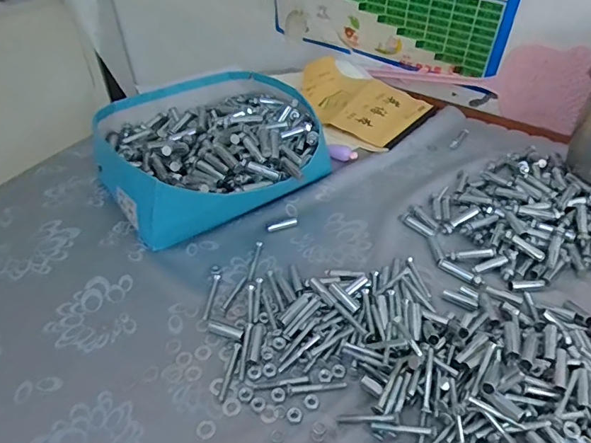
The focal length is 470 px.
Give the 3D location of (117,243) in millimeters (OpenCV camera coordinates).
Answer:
(-222, 27, 592)

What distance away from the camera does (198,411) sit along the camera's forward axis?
42.1 cm

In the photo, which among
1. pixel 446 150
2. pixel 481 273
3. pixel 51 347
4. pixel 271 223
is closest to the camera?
pixel 51 347

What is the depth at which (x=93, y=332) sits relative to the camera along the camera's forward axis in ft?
1.59

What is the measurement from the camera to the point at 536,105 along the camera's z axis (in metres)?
0.80

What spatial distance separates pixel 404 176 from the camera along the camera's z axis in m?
0.69

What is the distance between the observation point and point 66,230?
599 millimetres

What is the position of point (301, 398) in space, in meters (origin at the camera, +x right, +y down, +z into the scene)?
(0.006, 0.161, 0.426)

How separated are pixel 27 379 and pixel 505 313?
467 mm

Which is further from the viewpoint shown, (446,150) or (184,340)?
(446,150)

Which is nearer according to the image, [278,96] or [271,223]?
[271,223]

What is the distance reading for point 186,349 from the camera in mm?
466

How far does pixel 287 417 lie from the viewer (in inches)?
16.33

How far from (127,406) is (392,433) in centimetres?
23.5

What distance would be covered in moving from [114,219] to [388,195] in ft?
1.21

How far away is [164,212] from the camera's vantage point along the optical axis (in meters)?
0.54

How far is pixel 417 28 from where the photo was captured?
82.9 centimetres

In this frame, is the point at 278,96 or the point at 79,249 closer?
the point at 79,249

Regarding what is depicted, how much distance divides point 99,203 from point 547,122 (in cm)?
73.4

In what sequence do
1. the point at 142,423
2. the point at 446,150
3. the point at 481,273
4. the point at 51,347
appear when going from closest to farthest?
1. the point at 142,423
2. the point at 51,347
3. the point at 481,273
4. the point at 446,150

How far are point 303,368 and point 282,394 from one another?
32 mm

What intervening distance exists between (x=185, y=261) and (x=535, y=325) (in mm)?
391

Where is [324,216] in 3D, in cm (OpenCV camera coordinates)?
(3.9, -0.7, 62.0)
